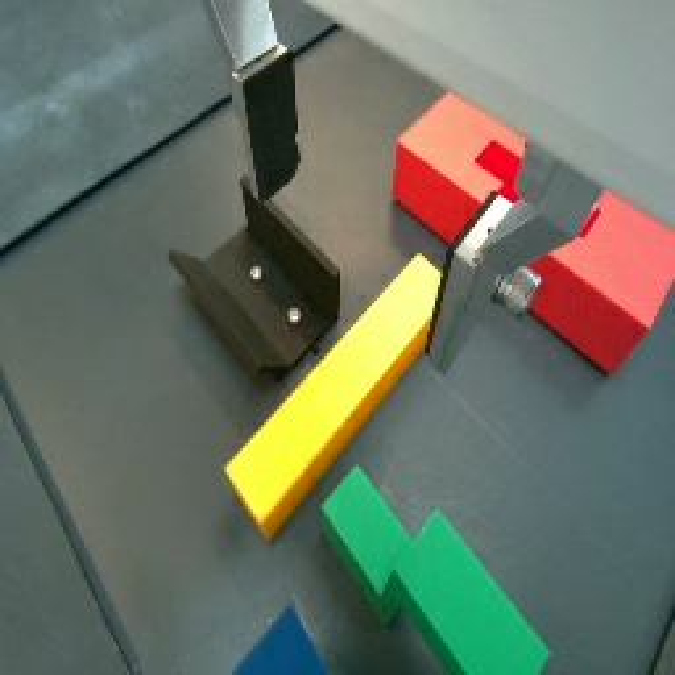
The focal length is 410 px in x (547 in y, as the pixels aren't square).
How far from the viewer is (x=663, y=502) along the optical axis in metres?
0.29

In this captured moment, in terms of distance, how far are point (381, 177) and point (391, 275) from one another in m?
0.10

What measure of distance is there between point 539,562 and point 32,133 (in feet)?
1.72

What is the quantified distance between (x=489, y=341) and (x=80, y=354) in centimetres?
34.7

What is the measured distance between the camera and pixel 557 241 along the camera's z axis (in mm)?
99

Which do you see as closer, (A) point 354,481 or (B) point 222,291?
(A) point 354,481

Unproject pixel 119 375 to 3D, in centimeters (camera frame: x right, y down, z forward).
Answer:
(-17.3, 2.4, 33.7)

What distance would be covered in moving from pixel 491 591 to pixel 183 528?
20.5 centimetres

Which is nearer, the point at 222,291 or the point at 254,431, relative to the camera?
the point at 254,431

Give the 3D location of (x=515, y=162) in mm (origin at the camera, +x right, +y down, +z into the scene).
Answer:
(170, -121, 375)

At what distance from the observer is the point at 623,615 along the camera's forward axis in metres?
0.26

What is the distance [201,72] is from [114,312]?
9.71 inches

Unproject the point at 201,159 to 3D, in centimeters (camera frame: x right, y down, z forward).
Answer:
(-14.1, -14.7, 45.2)

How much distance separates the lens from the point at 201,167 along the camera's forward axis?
0.45 m

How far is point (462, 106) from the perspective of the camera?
0.40 meters

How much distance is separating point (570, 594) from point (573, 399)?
11.3 cm

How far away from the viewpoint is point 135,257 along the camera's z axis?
0.39 metres

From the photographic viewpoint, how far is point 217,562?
27.6cm

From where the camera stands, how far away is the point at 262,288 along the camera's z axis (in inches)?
14.42

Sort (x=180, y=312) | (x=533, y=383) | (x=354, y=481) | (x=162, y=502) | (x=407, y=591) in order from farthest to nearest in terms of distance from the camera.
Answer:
(x=180, y=312), (x=533, y=383), (x=162, y=502), (x=354, y=481), (x=407, y=591)

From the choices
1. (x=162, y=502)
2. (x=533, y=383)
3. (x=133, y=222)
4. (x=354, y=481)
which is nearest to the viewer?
(x=354, y=481)

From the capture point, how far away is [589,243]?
1.056ft

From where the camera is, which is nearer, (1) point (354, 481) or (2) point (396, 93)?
(1) point (354, 481)
